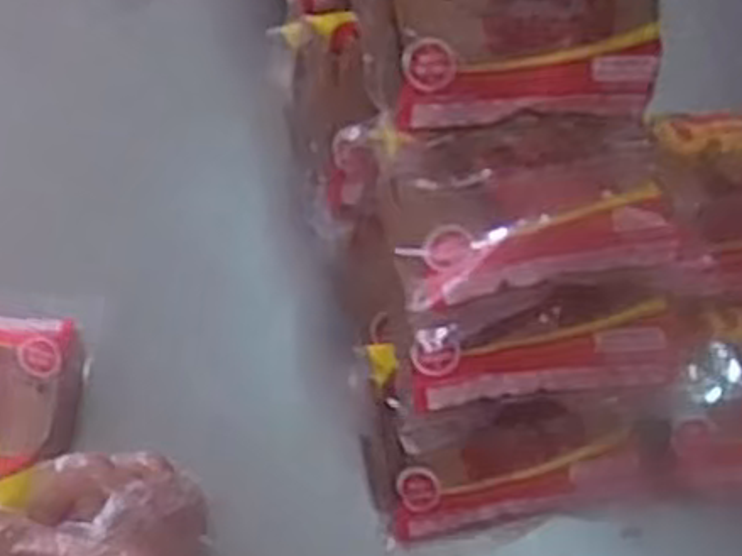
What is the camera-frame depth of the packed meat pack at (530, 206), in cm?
52.2
